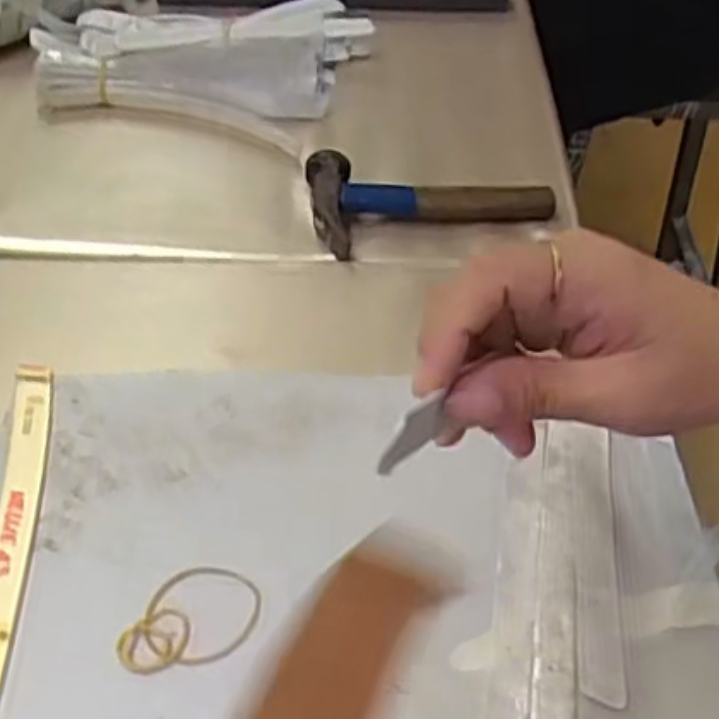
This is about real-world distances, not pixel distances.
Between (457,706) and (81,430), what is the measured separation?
0.227 m

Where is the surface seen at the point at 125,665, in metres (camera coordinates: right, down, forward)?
(-0.095, 0.125, 0.417)

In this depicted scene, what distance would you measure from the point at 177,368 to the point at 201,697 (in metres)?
0.184

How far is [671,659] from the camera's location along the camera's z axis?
0.417 m

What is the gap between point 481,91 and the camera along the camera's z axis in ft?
2.498

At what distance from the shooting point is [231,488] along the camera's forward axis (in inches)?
18.96

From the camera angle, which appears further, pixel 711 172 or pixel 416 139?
pixel 711 172

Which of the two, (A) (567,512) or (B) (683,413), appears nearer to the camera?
(B) (683,413)

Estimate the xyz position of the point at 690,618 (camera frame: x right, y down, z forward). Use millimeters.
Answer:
(144, 113, 426)

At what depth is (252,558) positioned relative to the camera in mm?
449

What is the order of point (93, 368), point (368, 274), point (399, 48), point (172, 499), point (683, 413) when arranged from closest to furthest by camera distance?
point (683, 413) → point (172, 499) → point (93, 368) → point (368, 274) → point (399, 48)

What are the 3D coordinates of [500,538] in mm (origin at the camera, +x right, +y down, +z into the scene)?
(65, 82, 456)

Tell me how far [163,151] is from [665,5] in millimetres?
638

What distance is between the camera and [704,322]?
0.303 meters

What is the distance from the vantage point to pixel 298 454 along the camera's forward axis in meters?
0.494

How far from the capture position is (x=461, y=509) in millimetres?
461

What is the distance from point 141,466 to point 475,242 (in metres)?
0.255

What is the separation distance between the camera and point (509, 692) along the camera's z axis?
0.408 meters

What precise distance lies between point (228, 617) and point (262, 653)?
2.4 cm

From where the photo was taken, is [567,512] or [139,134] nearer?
[567,512]

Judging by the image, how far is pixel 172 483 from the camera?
0.483 meters

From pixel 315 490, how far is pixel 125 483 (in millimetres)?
91

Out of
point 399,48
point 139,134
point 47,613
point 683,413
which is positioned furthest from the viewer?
point 399,48
